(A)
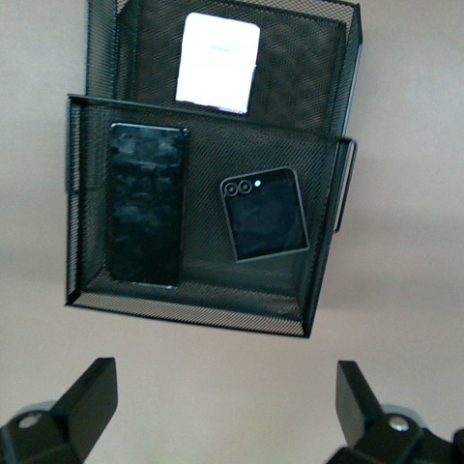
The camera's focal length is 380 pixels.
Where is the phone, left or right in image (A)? left
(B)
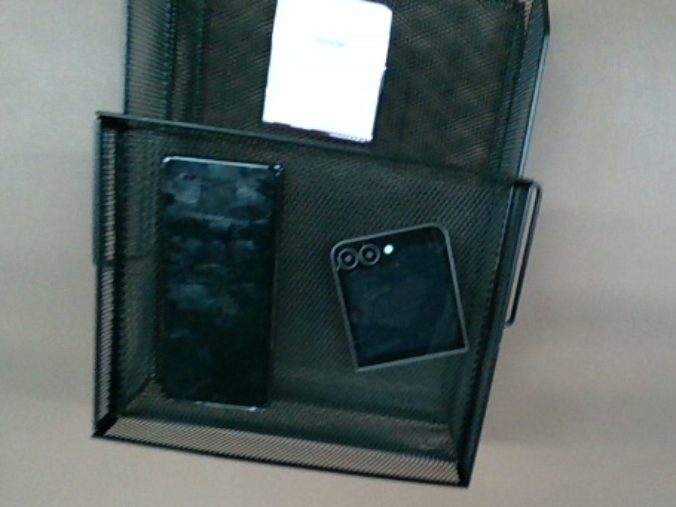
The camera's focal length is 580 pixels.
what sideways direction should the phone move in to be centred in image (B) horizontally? right
